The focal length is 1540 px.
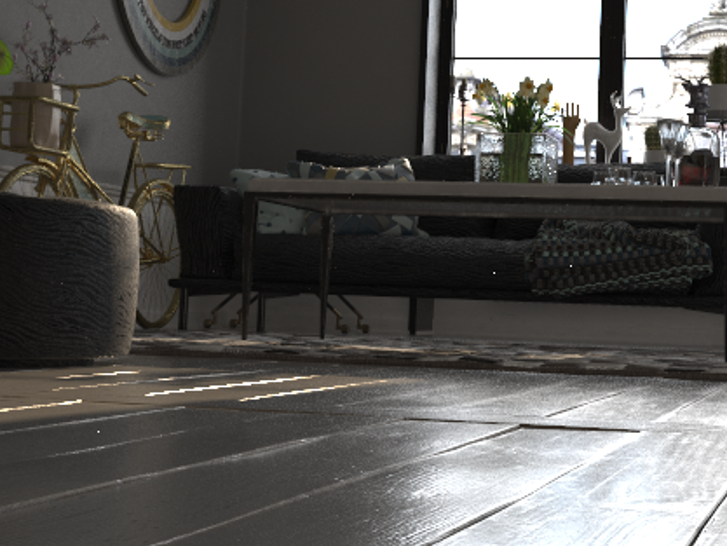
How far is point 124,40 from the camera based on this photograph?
6.64 metres

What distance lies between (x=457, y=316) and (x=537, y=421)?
567 centimetres

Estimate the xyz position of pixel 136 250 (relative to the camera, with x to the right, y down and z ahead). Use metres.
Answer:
(-0.48, -0.05, 3.39)

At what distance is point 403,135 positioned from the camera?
758cm

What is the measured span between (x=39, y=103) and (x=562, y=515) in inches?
182

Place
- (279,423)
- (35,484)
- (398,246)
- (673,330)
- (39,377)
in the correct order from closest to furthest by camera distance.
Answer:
(35,484) < (279,423) < (39,377) < (398,246) < (673,330)

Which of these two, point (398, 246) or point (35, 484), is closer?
point (35, 484)

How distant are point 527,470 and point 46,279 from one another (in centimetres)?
180

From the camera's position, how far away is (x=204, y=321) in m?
7.39

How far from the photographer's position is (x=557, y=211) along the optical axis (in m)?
4.84

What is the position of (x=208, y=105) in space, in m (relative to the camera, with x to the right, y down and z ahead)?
(-0.74, -0.81, 7.49)

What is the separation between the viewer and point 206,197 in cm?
610

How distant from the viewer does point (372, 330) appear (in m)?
7.57

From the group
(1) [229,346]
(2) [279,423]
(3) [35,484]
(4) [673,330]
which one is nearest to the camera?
(3) [35,484]

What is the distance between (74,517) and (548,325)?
6.60 meters

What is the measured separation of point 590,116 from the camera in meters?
38.4

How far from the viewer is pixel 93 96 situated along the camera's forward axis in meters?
6.40

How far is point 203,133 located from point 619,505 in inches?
249

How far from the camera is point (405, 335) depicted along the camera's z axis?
23.4 ft

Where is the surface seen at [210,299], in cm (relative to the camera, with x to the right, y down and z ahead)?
(-73, 12, 760)

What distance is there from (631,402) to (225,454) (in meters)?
1.23

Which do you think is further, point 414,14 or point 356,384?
point 414,14

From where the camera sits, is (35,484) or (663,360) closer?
(35,484)
